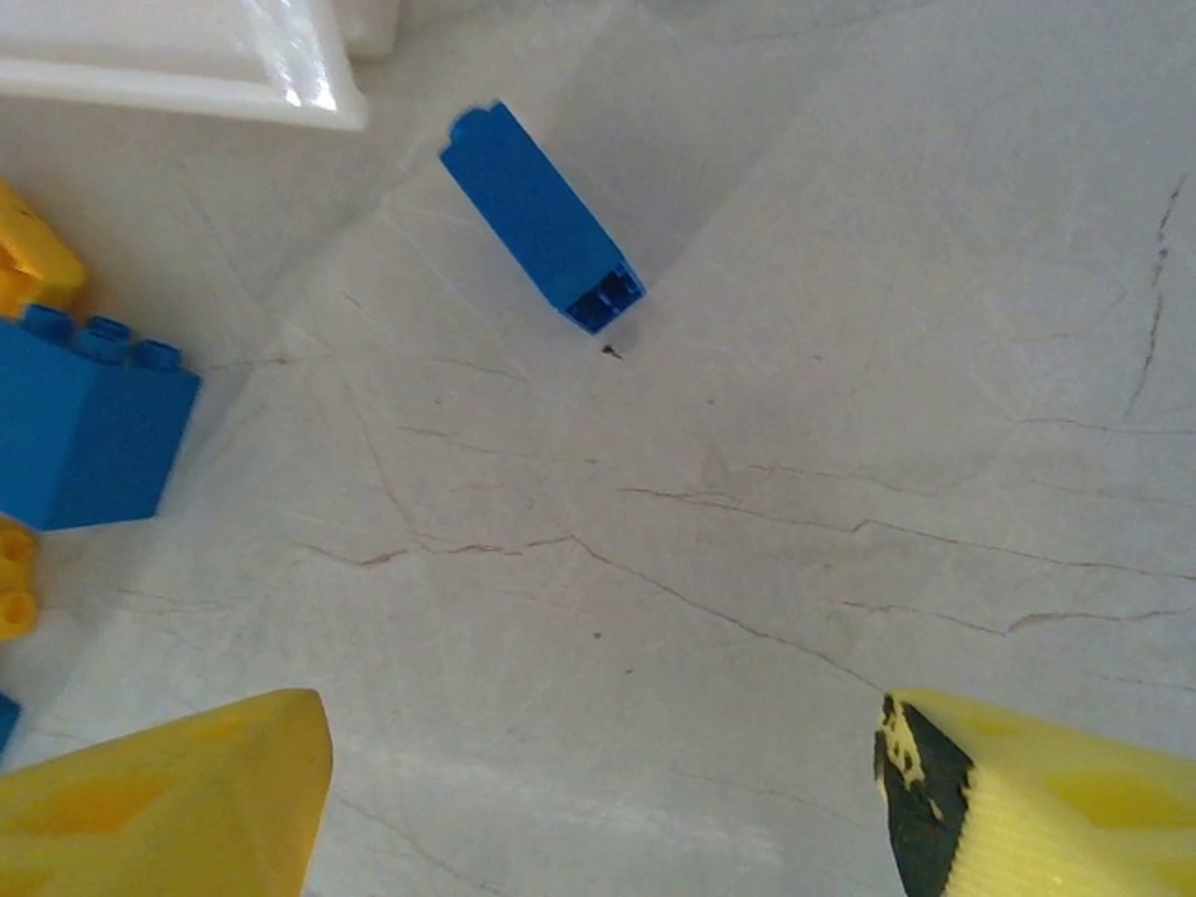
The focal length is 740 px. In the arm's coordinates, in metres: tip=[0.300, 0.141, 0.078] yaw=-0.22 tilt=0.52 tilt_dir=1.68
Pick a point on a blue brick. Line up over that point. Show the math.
Blue brick: at (496, 163)
Going straight down, the gripper lands at: (656, 624)
Offset right in the picture ≈ -0.024 m
Offset up in the picture ≈ 0.088 m
Picture right, in the arm's axes = (cos(yaw), sin(yaw)) = (cos(-0.22), sin(-0.22)) = (0.976, -0.218)
Picture up, in the arm's axes = (-sin(yaw), cos(yaw)) = (0.218, 0.976)
Move = offset right × picture right + offset up × picture up = -0.024 × (0.976, -0.218) + 0.088 × (0.218, 0.976) = (-0.004, 0.091) m
Goal = tip + move = (0.300, 0.141) + (-0.004, 0.091) = (0.296, 0.232) m
Distance to move = √((-0.004)² + 0.091²) = 0.091 m
Lined up before the move (within 0.02 m)? 0.091 ≥ 0.02, so no
